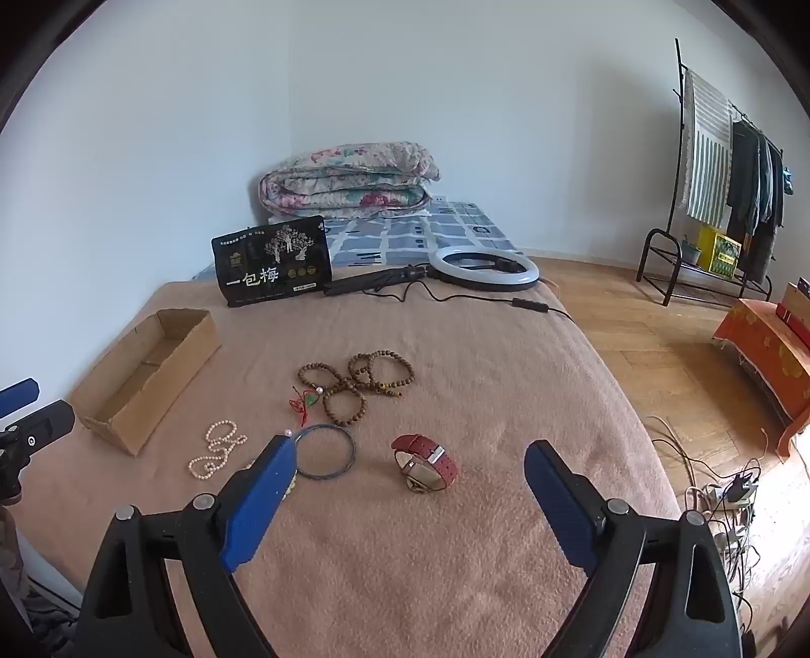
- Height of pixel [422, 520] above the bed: 0 cm
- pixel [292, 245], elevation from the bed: 10 cm
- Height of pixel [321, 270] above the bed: 5 cm
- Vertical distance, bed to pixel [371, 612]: 0 cm
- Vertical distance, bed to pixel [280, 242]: 12 cm
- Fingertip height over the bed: 15 cm
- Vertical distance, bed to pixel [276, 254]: 9 cm
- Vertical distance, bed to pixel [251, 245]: 12 cm
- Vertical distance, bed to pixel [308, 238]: 11 cm
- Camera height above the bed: 26 cm
